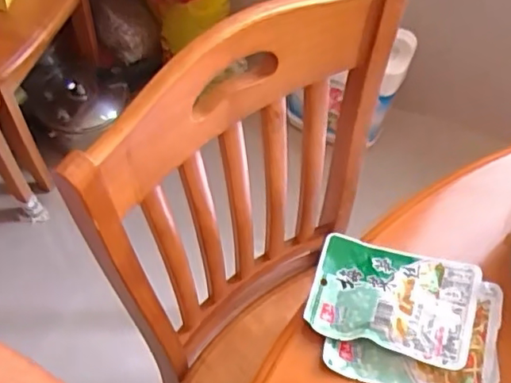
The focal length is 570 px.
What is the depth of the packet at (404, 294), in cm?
55.7
